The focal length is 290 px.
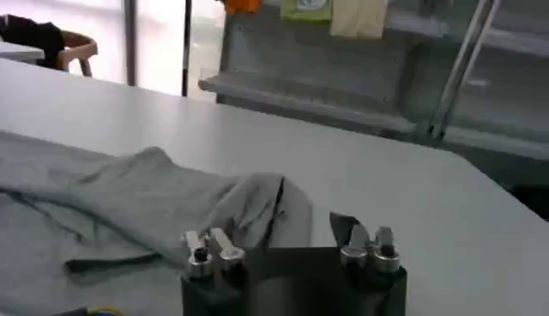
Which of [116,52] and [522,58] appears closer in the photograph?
[522,58]

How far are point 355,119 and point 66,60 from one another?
1380 millimetres

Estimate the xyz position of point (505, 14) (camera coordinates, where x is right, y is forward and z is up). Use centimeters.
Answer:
(103.1, 127.4, 67.4)

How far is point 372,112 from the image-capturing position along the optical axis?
120.5 cm

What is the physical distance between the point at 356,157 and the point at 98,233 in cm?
39.4

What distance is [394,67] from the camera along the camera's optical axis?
140.4 centimetres

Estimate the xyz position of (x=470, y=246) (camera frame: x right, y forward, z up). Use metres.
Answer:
(0.210, 0.306, -0.090)

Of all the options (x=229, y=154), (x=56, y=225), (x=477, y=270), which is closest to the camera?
(x=56, y=225)

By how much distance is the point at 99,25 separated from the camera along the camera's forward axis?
1796mm

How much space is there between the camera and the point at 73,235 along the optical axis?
223 millimetres

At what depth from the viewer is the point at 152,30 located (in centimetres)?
173.9

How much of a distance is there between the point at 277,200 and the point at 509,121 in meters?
1.623

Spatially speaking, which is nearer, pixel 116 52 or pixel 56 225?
pixel 56 225

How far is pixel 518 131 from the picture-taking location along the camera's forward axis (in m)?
1.427

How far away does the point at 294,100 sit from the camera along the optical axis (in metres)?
1.157

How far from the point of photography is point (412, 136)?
1.197 metres

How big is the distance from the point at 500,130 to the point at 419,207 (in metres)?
1.446

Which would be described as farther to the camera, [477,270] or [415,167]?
[415,167]

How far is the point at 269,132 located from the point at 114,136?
25.6 centimetres

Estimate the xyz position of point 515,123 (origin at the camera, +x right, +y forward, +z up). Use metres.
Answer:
(1.199, 1.415, 0.202)

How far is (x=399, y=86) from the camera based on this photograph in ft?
4.670

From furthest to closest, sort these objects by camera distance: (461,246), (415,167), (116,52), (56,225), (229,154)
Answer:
1. (116,52)
2. (415,167)
3. (229,154)
4. (461,246)
5. (56,225)

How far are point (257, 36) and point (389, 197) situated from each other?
1284mm
